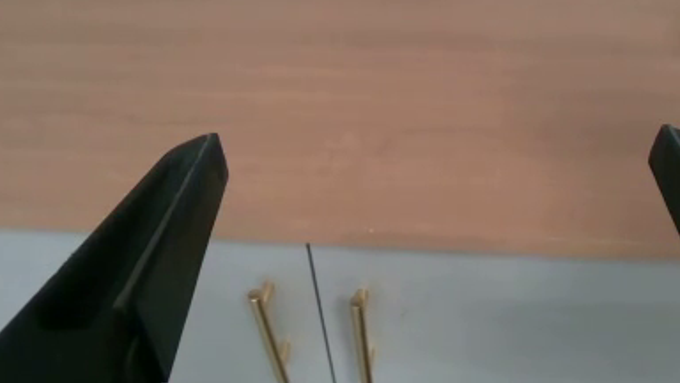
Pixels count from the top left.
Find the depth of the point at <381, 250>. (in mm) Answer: Looks like 426 millimetres.
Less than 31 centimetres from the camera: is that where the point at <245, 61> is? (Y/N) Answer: N.
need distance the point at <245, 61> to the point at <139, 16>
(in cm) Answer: Around 16.5 centimetres, point to point.
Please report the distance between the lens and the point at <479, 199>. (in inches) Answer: About 16.3 inches from the camera.
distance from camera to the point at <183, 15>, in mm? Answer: Around 650 millimetres.
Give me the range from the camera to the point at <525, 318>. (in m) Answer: The camera is 0.473 metres from the point at <525, 318>.
